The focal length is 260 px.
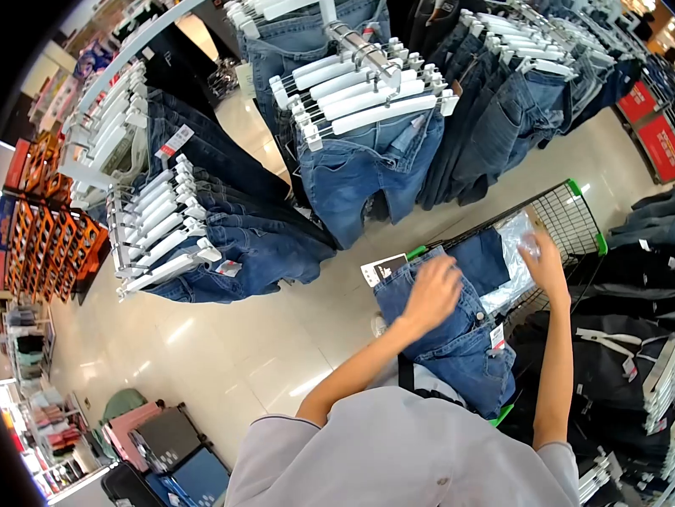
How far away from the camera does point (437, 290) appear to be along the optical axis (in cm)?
43.5

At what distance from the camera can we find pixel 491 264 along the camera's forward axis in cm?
94.8

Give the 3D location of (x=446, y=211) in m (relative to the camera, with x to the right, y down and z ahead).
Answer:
(0.699, -0.284, 1.560)

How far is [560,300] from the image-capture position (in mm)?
326

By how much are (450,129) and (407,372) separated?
0.805 meters

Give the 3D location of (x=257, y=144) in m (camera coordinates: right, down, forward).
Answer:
(-0.624, -0.818, 1.761)

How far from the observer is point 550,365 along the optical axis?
311mm

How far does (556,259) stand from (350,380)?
17.41 inches

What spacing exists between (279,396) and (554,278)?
1.680 metres

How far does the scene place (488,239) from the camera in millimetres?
959

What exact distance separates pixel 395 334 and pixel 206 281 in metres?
0.533

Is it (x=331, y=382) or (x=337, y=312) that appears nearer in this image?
(x=331, y=382)

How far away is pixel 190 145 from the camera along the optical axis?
1.622 feet

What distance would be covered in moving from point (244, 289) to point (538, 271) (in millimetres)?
778

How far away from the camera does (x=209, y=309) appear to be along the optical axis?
1.806m

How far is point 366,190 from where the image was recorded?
761 millimetres

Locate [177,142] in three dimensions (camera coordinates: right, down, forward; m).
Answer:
(-0.348, -0.239, 0.438)

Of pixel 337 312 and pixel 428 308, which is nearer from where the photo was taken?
pixel 428 308

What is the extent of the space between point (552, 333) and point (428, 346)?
276 mm

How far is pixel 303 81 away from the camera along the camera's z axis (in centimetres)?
43.6
